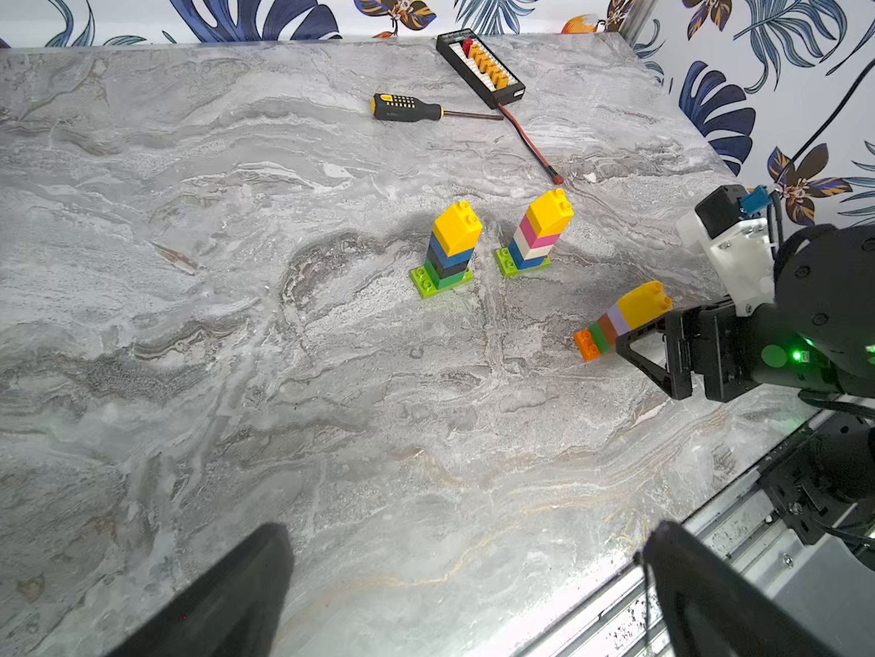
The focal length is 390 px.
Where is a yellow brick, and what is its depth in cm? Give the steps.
Position in the image: (459, 226)
Edge pixels: (438, 240), (478, 218)
Size in pixels = √((478 - 438)² + (240 - 218)²) = 46 px
Actual size ≈ 4.2 cm
Distance = focal length × actual size / size in pixels = 390 × 4.2 / 46 = 35.6 cm
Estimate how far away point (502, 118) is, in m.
0.571
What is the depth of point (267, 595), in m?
0.086
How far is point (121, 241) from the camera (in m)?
0.362
